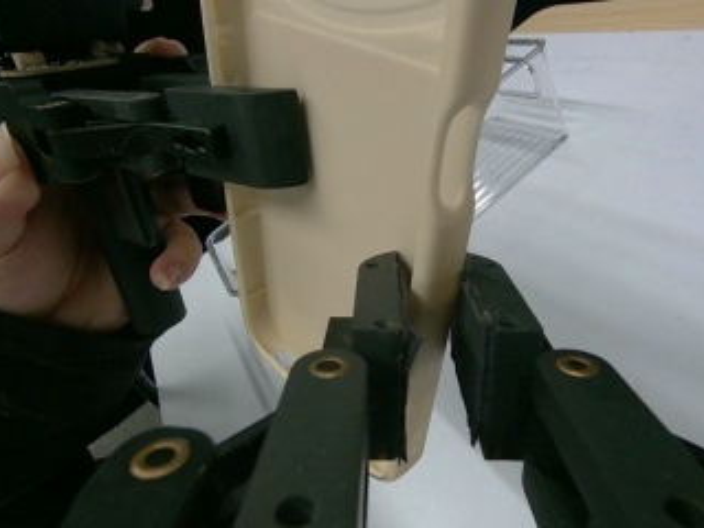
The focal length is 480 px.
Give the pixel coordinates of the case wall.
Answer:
(361,141)

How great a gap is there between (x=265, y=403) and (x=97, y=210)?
164 millimetres

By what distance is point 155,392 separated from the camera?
1.302 ft

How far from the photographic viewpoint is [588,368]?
6.6 cm

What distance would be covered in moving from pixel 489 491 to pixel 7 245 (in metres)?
0.219

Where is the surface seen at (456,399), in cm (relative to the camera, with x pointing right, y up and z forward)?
(5.3, -6.9, 23.9)

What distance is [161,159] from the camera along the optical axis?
0.531 feet

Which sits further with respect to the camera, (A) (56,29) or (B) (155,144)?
(A) (56,29)

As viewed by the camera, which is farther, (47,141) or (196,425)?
(196,425)

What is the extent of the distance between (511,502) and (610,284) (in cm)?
11.8

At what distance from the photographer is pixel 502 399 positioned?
0.239 ft

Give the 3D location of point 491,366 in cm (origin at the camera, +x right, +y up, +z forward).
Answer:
(2.1, -1.5, 7.1)

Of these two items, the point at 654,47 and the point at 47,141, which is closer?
the point at 47,141

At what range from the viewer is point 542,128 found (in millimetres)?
359

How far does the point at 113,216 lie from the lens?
20.4cm

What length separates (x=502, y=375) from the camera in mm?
71

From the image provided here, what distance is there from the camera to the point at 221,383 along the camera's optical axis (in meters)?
0.353

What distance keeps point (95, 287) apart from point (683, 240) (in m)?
0.288
